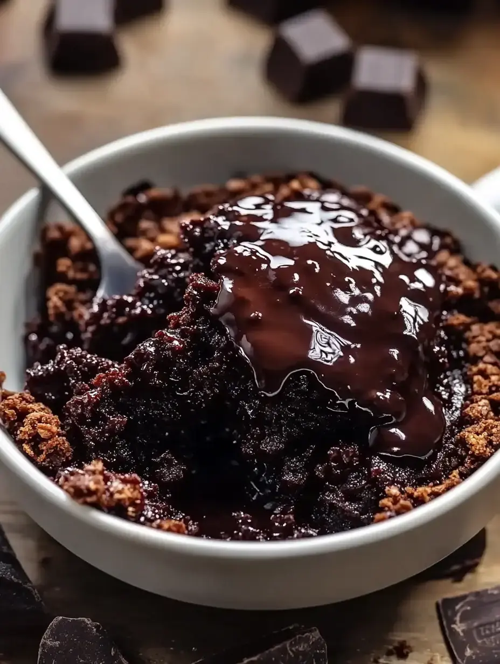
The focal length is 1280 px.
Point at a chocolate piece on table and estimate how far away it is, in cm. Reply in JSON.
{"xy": [309, 57], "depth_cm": 38.3}
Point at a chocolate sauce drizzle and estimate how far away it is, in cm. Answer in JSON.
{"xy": [336, 308], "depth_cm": 26.3}
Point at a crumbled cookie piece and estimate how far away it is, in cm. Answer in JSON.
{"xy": [104, 489], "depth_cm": 24.7}
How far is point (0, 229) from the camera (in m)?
0.293
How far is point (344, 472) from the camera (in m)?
0.257
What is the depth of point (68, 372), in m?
0.275
